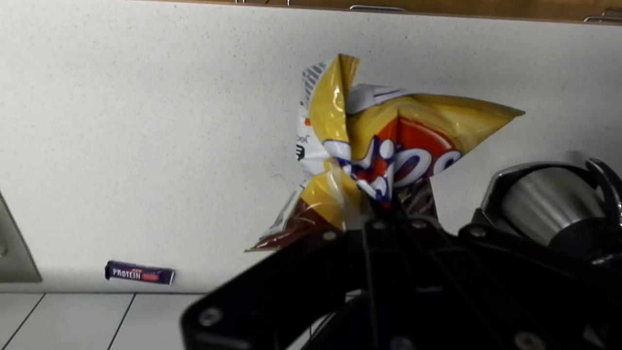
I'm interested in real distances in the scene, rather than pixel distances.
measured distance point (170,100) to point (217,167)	0.144 meters
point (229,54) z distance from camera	0.548 meters
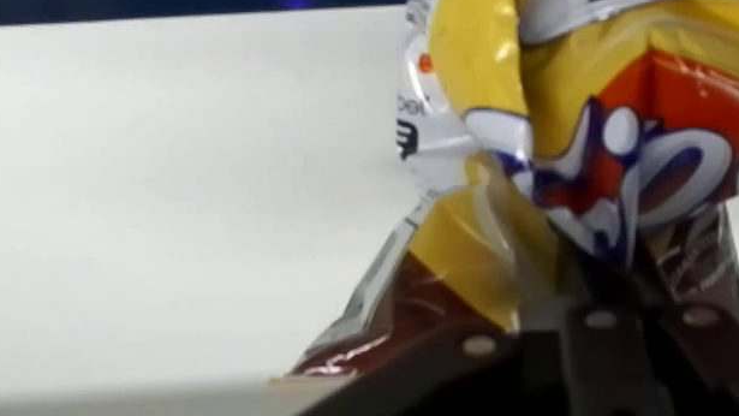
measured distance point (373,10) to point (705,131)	0.097 meters
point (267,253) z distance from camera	0.311 meters
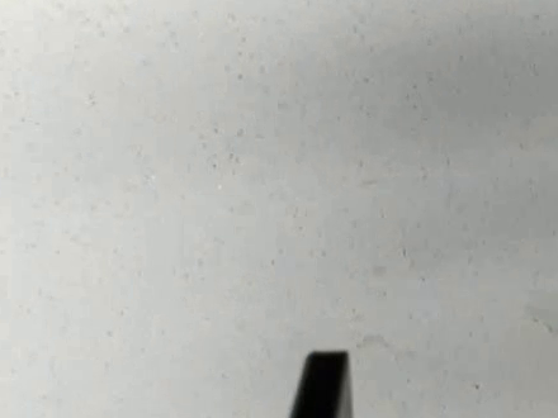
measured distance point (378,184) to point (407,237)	0.049 meters
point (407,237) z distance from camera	0.696 meters
